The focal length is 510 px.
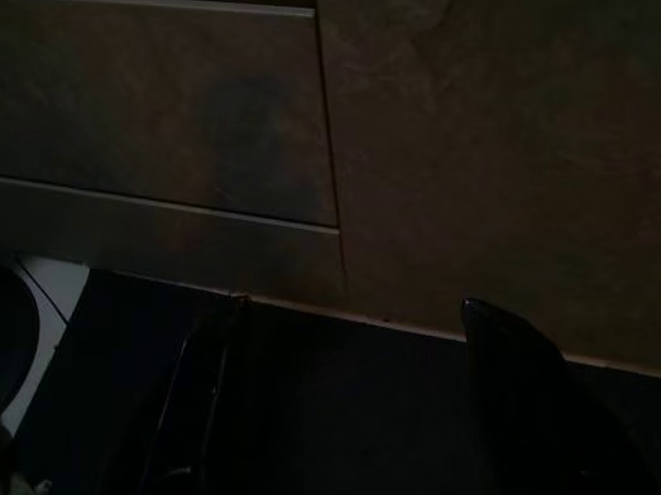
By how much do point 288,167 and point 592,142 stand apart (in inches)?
8.38

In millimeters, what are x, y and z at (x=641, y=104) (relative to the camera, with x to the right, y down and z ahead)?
(166, -77, 271)

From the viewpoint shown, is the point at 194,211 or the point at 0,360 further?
the point at 0,360

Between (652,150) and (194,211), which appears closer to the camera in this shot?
(652,150)

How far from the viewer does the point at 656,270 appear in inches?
16.66

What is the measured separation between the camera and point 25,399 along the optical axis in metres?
0.777

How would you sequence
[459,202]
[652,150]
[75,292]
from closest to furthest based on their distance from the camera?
1. [652,150]
2. [459,202]
3. [75,292]

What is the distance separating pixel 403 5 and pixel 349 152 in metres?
0.129

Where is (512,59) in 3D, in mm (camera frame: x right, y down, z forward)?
(95, -98, 264)

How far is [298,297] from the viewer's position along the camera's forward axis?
0.694 meters

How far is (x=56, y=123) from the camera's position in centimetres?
41.9

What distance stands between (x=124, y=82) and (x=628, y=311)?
1.639 ft

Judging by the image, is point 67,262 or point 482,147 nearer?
point 482,147

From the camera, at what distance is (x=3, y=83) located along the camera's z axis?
1.261 feet

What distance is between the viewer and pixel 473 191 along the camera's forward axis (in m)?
0.377

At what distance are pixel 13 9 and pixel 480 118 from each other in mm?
300

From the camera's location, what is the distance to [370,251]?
0.504 m

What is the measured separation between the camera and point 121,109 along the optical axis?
37.9 centimetres

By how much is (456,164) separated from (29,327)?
2.528 feet

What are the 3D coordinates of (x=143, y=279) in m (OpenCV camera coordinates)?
(-0.308, 0.052, 0.821)

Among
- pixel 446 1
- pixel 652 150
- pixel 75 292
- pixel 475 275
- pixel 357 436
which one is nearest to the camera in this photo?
pixel 446 1

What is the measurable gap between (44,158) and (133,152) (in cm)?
11.9

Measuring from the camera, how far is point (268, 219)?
492mm
